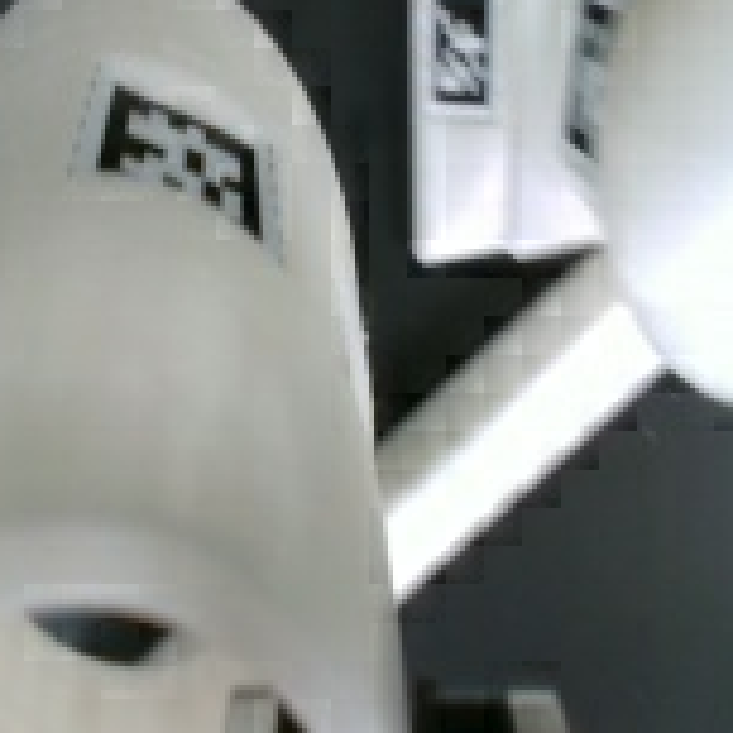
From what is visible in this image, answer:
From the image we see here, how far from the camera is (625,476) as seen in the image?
305 millimetres

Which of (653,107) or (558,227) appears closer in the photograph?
(653,107)

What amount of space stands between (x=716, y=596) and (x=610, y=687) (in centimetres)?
4.8

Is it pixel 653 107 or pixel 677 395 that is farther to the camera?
pixel 677 395

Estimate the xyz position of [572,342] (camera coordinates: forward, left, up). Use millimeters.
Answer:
(259, -70, 5)

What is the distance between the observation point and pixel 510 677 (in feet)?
1.03

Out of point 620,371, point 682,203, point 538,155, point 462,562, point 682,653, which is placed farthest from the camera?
point 682,653

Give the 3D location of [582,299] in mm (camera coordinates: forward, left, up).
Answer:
(271, -76, 13)

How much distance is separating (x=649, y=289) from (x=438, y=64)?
11.8 cm

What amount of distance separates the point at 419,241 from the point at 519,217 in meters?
0.06

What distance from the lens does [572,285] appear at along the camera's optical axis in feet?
0.91

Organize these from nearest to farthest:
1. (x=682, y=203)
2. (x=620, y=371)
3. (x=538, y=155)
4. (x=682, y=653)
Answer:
1. (x=682, y=203)
2. (x=538, y=155)
3. (x=620, y=371)
4. (x=682, y=653)

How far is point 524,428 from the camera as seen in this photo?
0.853 feet

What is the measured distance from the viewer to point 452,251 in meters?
0.27

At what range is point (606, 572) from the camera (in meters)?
0.31

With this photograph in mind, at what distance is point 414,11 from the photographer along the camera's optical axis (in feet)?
0.84

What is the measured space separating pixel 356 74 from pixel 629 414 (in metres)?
0.13

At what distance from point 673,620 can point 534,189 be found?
162 millimetres

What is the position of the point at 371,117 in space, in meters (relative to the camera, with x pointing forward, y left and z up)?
(0.261, -0.002, 0.049)

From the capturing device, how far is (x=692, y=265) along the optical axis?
14.1 cm

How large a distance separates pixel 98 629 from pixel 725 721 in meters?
0.26

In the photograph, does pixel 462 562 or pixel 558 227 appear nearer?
pixel 558 227

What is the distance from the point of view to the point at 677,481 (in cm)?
31.0
